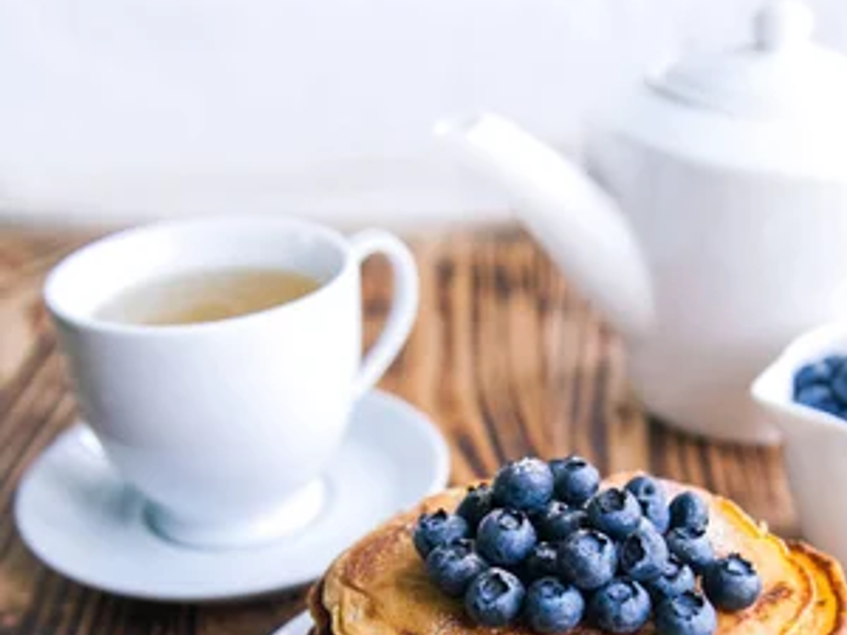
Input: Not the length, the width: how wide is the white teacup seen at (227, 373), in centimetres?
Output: 11.9 cm
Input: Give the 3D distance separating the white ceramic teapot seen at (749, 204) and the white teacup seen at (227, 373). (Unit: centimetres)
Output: 19.4 cm
